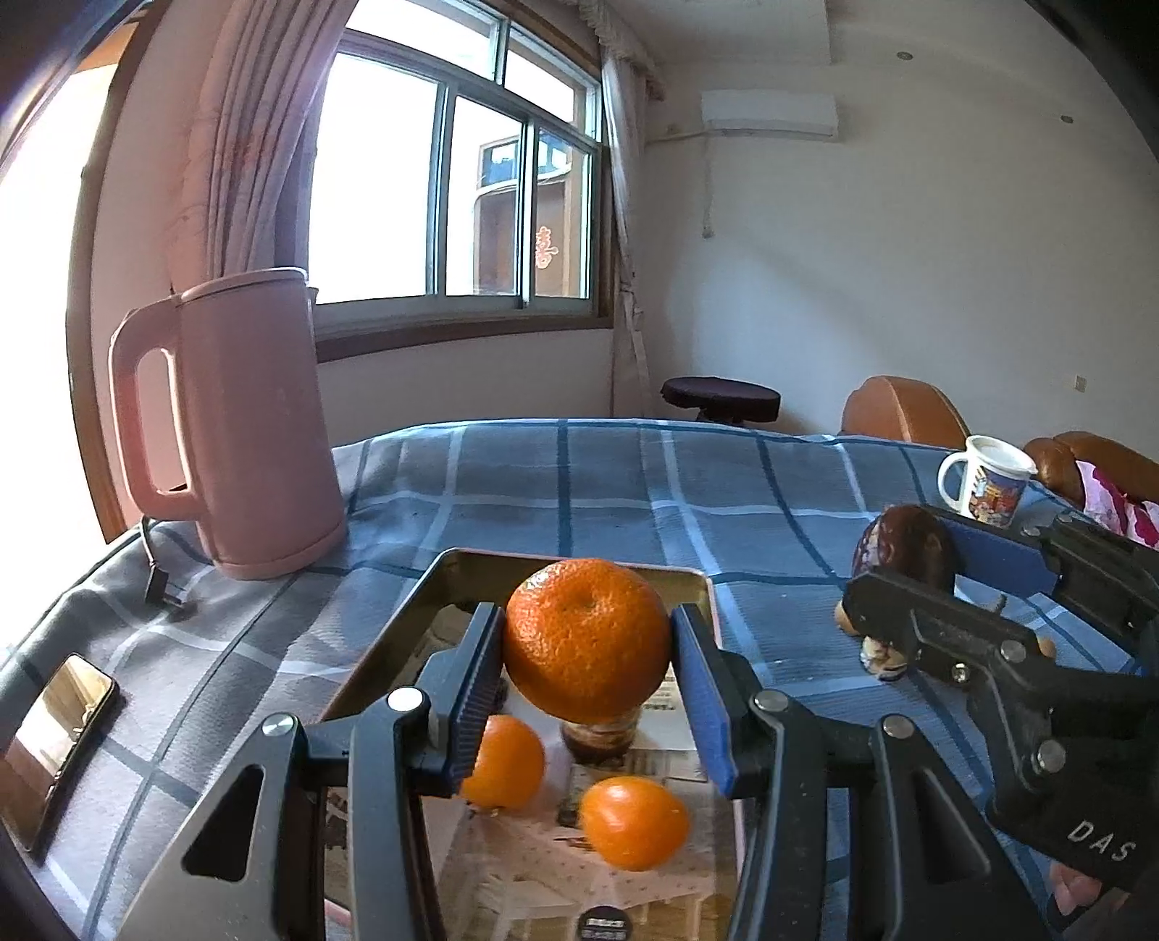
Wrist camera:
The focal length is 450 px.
Does the width of the orange seen at (x=589, y=638) exceed 3 cm?
1) No
2) Yes
=> 2)
Work out the camera-relative left/right, up/down and forward/back move that takes the small round fruit seen at (x=508, y=762) to the spot where the orange seen at (x=589, y=638) is.
1) right 2.8 cm, down 6.2 cm, back 3.6 cm
2) left 2.8 cm, down 6.2 cm, back 3.6 cm
3) left 2.8 cm, up 6.2 cm, back 3.6 cm
4) right 2.8 cm, up 6.2 cm, back 3.6 cm
=> 4)
